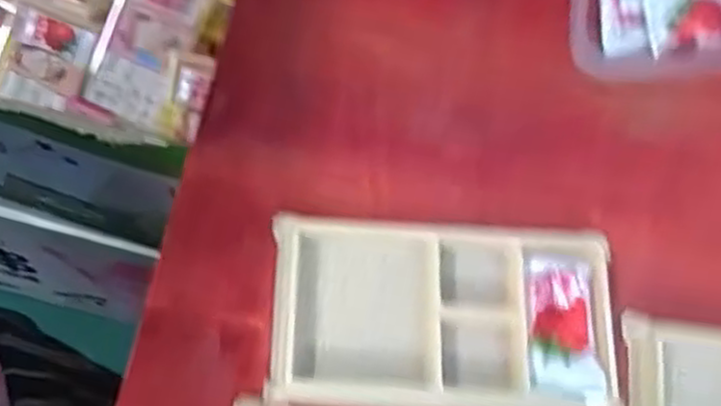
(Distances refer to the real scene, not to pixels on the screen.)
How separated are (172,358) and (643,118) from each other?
23.1cm

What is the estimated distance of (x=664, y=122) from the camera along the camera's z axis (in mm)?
354

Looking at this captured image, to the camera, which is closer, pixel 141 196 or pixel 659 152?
pixel 659 152

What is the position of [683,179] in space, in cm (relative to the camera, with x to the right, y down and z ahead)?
(14.0, -0.8, 34.9)

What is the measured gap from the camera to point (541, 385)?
292 mm

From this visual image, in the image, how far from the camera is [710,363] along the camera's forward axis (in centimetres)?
30.1

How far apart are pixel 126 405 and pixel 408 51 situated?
203 millimetres

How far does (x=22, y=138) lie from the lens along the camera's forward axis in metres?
0.51

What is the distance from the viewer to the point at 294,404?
28.2 cm

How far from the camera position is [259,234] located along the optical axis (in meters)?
0.32

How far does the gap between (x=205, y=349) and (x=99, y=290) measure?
23.83 inches

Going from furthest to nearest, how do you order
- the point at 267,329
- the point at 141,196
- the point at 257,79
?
the point at 141,196 > the point at 257,79 > the point at 267,329

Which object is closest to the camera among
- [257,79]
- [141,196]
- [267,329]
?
[267,329]

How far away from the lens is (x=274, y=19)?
361mm

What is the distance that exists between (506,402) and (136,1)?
48.2cm

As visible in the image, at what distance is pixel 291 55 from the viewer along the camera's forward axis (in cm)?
35.3

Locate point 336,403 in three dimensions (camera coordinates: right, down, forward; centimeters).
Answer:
(-1.0, 7.7, 28.3)

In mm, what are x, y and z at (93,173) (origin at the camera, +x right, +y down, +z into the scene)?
(-197, -21, 542)

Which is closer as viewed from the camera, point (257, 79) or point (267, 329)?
point (267, 329)

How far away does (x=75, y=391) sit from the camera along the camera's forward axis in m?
0.44

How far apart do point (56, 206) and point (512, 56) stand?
448 millimetres
